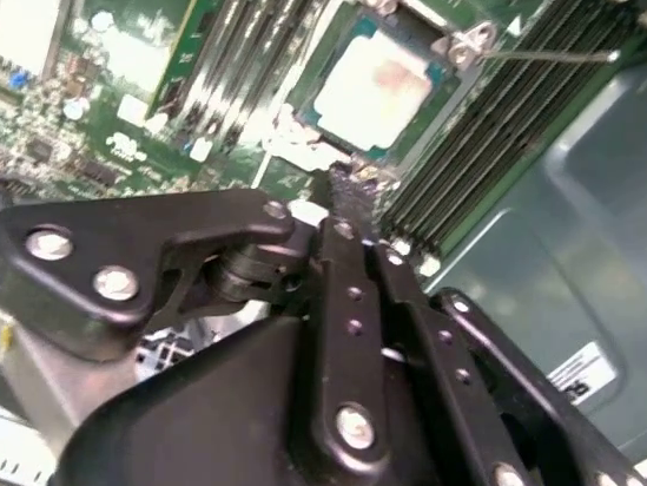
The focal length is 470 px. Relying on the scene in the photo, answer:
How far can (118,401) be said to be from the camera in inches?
2.31

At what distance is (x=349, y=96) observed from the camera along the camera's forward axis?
0.213m

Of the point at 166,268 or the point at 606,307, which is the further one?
the point at 606,307

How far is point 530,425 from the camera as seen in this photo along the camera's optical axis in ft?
0.327

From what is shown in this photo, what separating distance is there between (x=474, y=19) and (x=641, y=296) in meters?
0.129

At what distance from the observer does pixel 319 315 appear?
0.272 feet

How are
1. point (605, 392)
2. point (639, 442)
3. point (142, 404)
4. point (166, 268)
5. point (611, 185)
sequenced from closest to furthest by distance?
1. point (142, 404)
2. point (166, 268)
3. point (639, 442)
4. point (605, 392)
5. point (611, 185)

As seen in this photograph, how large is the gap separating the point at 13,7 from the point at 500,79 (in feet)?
0.713

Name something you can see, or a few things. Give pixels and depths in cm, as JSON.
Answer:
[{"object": "thin silver locking lever", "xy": [541, 57], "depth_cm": 20.9}]

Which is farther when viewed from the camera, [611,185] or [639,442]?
[611,185]

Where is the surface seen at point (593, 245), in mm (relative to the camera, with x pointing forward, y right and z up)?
(188, 106, -1)

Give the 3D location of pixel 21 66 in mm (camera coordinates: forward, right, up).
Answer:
(207, -140, 82)

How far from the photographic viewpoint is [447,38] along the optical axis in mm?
205

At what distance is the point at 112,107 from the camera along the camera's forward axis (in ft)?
0.734

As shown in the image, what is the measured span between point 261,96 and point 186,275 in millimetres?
142

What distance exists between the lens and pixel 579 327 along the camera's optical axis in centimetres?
17.6

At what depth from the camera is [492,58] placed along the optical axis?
0.211 meters

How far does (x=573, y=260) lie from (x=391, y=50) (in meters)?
0.116
